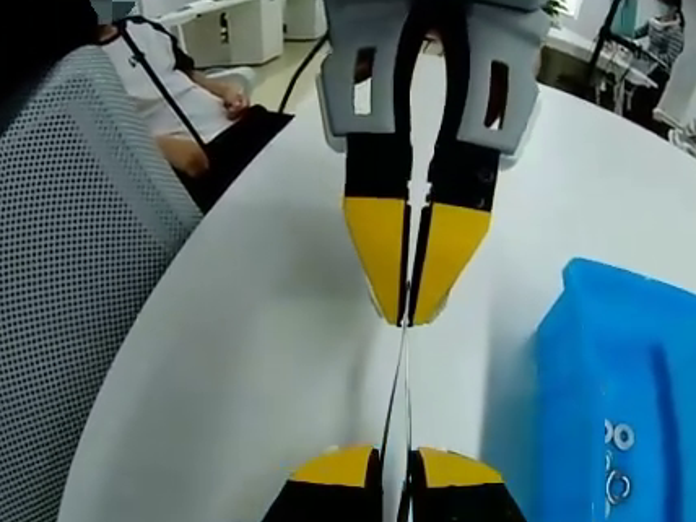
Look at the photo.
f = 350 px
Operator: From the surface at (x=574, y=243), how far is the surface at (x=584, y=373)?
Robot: 0.153 metres
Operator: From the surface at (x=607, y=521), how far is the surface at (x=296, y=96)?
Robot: 2.494 metres
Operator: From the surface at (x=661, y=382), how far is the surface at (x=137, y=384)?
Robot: 0.307 metres
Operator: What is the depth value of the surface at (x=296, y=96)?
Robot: 2.184 metres
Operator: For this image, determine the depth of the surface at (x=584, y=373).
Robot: 0.104 metres
